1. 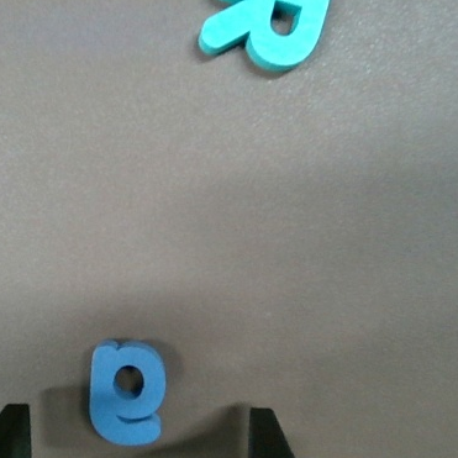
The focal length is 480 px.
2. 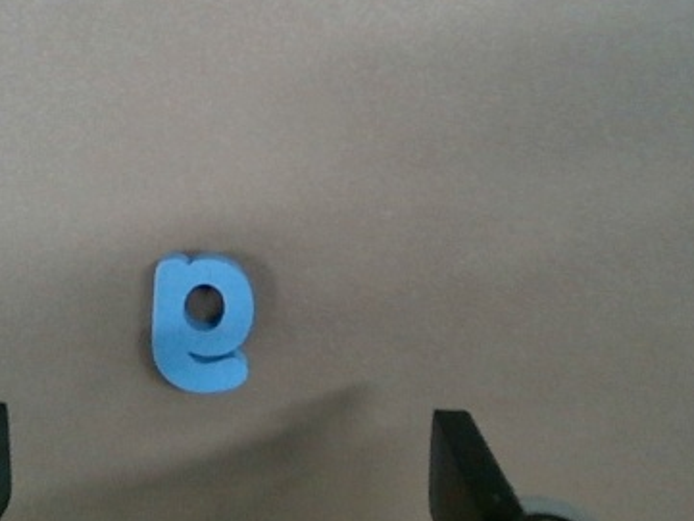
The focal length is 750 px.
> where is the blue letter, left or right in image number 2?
left
